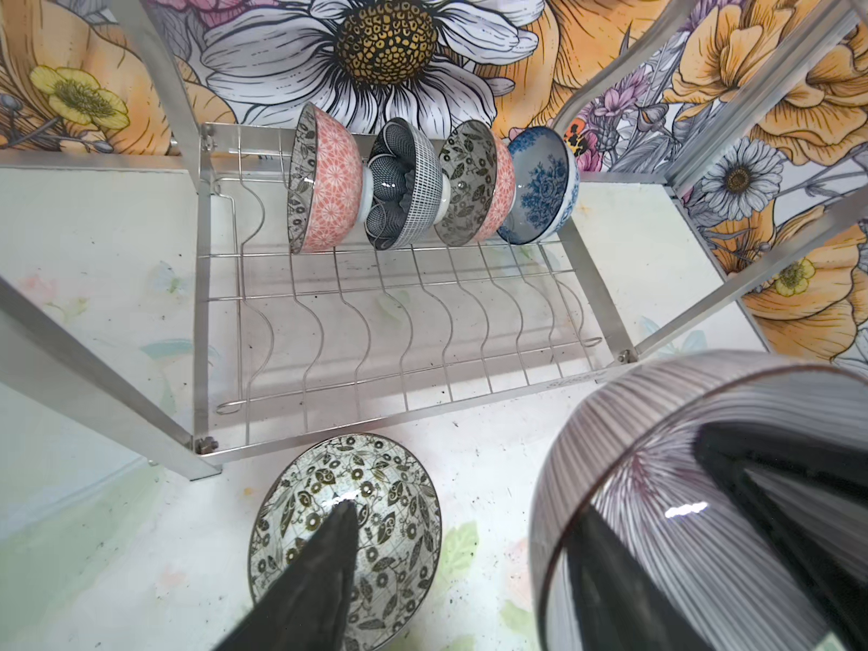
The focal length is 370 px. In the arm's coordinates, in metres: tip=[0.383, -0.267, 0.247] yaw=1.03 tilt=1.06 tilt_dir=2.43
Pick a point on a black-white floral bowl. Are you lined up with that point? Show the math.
Black-white floral bowl: pixel (396, 508)
Going straight down, the gripper lands at: (378, 551)
Gap right in the picture ≈ 0.011 m
Gap up in the picture ≈ 0.026 m
Picture right, in the arm's axes = (cos(yaw), sin(yaw)) = (cos(1.03), sin(1.03)) = (0.515, 0.857)
Picture up, in the arm's axes = (-sin(yaw), cos(yaw)) = (-0.857, 0.515)
Move = gap right · picture right + gap up · picture up = 0.011 · (0.515, 0.857) + 0.026 · (-0.857, 0.515) = (-0.017, 0.023) m
Goal = tip + move = (0.383, -0.267) + (-0.017, 0.023) = (0.366, -0.244) m
Length of the move = √((-0.017)² + 0.023²) = 0.029 m
Lined up (within 0.02 m)? 0.029 ≥ 0.02, so no
